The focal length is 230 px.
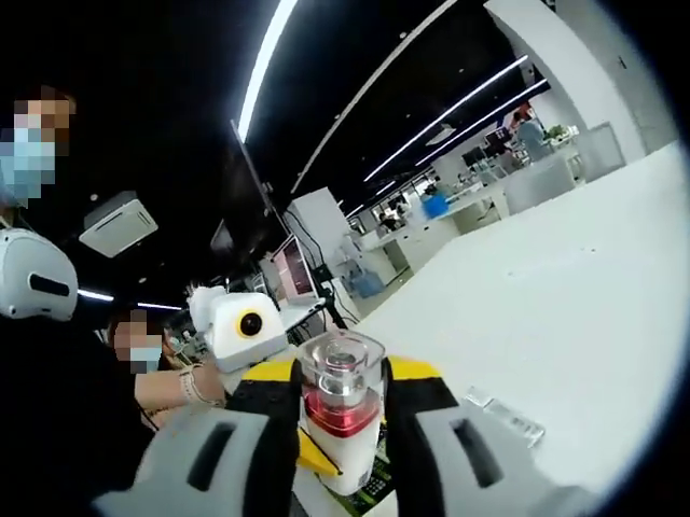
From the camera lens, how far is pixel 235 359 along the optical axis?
17.0cm

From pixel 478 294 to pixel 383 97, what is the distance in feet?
11.46

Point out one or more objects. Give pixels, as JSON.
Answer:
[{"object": "table", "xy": [561, 312]}]

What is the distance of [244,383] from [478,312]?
1.476ft

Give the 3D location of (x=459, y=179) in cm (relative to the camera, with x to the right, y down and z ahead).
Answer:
(273.4, -184.5, 457.7)

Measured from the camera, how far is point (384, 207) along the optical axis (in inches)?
209.82

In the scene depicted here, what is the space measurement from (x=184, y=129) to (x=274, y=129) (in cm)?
126.5

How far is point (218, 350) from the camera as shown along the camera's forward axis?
161 mm

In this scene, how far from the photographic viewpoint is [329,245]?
15.845 ft

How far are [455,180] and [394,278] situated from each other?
3.03 meters

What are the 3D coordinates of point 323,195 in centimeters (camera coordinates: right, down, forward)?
(-44.2, -148.4, 522.3)

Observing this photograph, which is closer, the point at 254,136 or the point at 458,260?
the point at 458,260

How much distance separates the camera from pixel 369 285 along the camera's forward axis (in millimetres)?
3817

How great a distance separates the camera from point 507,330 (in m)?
0.29

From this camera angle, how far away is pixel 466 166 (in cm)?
459.0

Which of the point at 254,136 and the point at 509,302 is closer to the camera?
the point at 509,302

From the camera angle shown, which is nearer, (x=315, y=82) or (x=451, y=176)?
(x=315, y=82)

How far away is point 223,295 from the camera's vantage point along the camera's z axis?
0.671 ft
